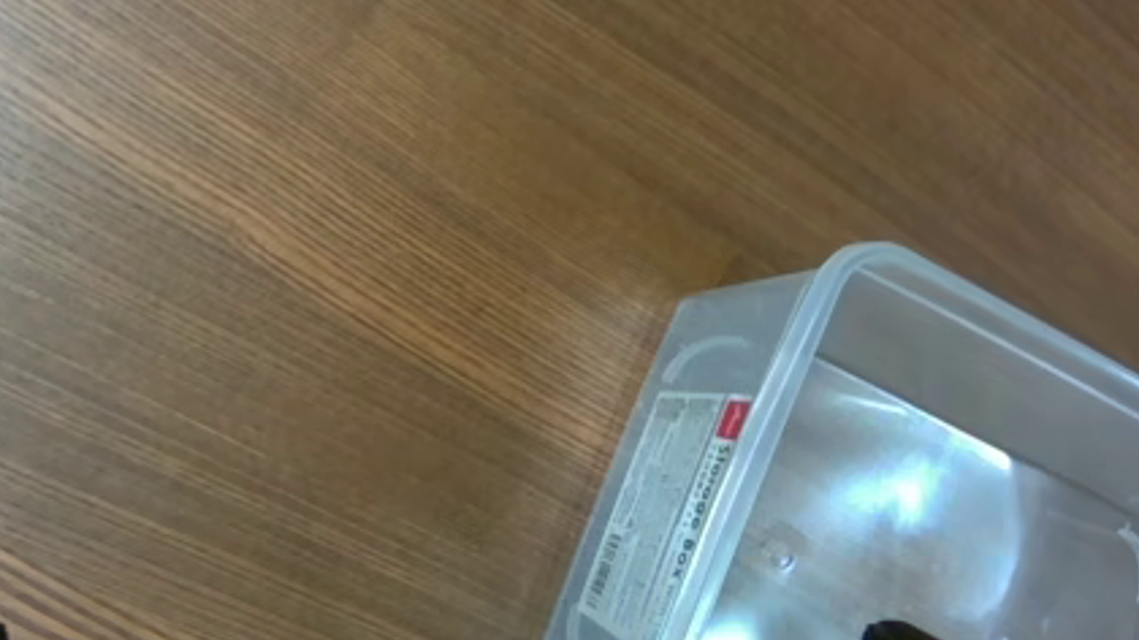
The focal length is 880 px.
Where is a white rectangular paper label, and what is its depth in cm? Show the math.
Position in the image: (676, 470)
Endpoints: (613, 633), (705, 395)
Size in the image = sqrt((705 - 613)^2 + (633 - 395)^2) = 255 px
Real size ≈ 7.9 cm
Distance from the camera = focal length * real size / size in the image = 880 * 7.9 / 255 = 27.3 cm
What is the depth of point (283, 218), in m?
0.298
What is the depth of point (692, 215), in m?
0.338
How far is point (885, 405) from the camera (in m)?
0.360
